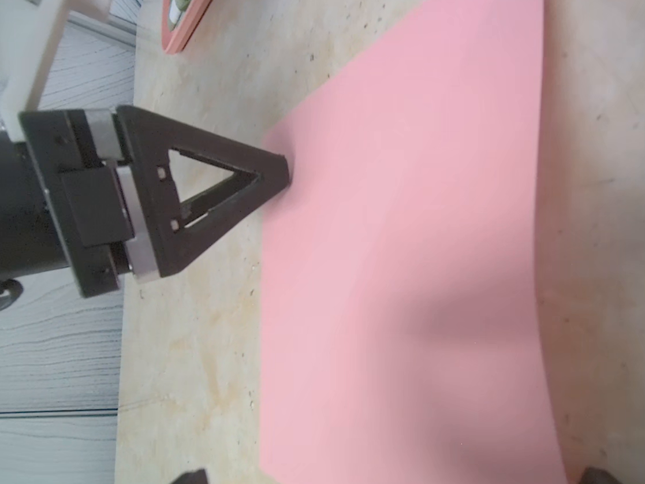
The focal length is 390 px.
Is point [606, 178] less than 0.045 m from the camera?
Nope.
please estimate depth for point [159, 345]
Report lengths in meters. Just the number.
0.43
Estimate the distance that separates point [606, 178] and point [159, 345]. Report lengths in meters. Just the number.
0.43
